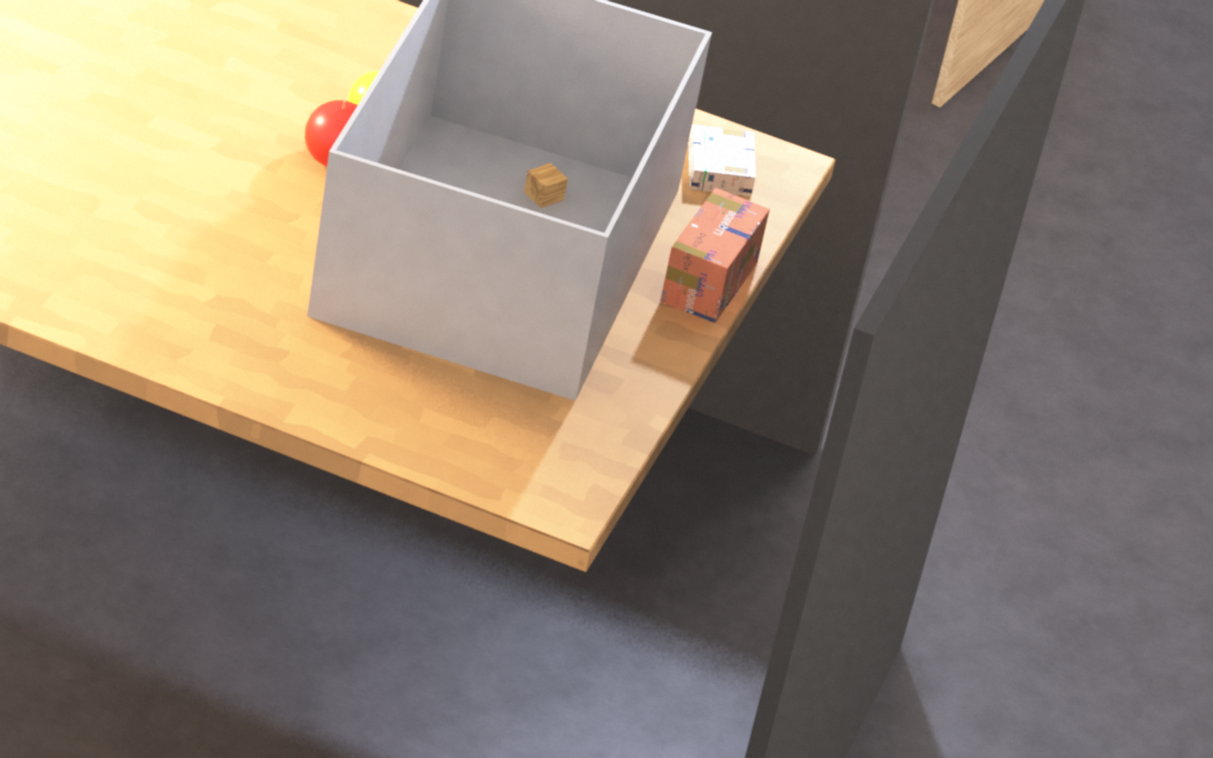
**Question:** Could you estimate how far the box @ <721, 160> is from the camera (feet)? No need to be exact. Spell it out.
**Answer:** Fourteen feet

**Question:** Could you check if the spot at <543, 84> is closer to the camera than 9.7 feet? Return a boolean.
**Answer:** False

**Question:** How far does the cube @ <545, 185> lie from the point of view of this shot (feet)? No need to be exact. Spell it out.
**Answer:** Fourteen feet

